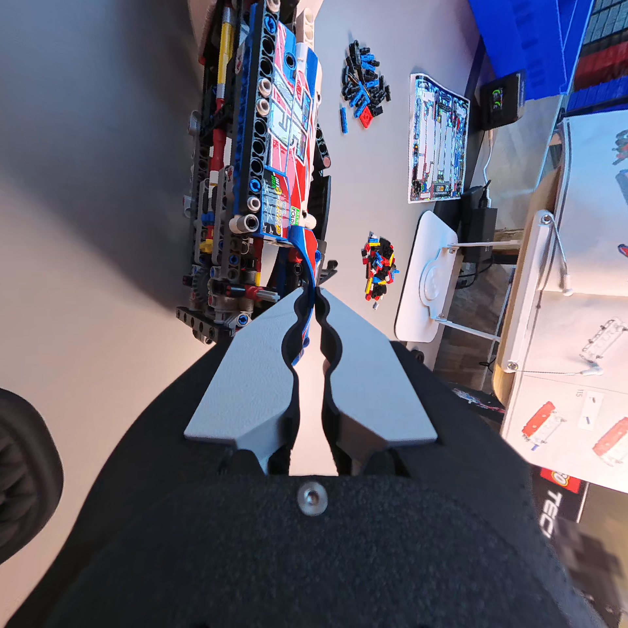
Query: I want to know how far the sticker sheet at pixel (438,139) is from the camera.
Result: 16.5 inches
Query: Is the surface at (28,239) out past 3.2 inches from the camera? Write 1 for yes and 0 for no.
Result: 1
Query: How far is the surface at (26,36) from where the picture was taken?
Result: 5.7 inches
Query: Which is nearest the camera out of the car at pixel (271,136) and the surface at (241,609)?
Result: the surface at (241,609)
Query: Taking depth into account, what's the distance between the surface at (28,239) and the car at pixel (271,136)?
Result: 6.4 inches
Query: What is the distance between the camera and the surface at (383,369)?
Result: 3.3 inches
